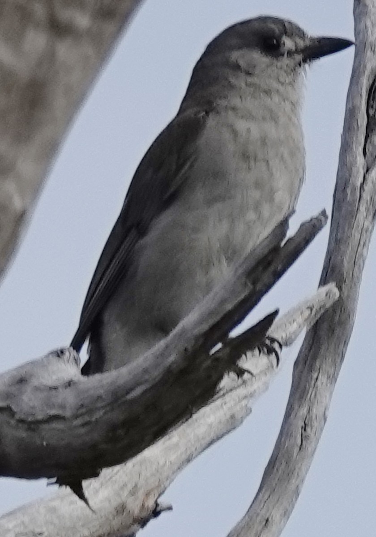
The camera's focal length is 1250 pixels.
Q1. What's the z-distance of the bird at 205,188 from the camera? Report lengths in cm. Round it.
A1. 47 cm

